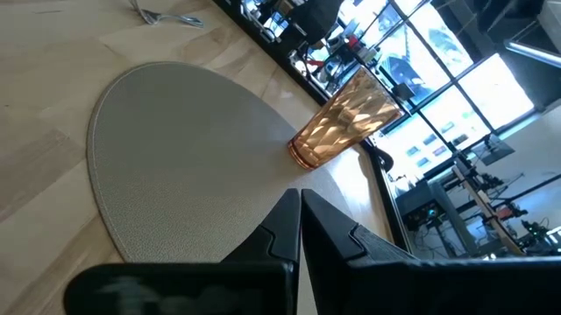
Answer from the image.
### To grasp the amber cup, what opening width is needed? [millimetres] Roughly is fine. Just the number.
72

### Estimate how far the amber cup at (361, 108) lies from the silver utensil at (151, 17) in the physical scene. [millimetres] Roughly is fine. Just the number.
317

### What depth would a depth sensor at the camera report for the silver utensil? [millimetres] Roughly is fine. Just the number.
394

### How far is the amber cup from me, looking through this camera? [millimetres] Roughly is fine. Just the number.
379

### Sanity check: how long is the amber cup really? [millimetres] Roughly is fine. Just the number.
161

